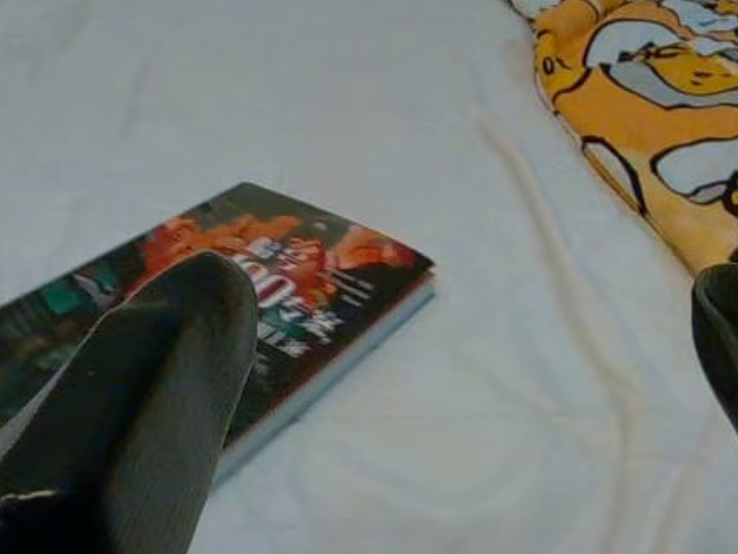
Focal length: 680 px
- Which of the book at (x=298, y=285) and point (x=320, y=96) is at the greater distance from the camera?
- Point (x=320, y=96).
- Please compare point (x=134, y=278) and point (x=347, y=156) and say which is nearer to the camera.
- Point (x=134, y=278).
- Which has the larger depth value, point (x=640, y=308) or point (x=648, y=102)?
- Point (x=648, y=102).
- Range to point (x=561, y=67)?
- Around 22.1 inches.
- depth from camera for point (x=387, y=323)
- Around 12.5 inches.
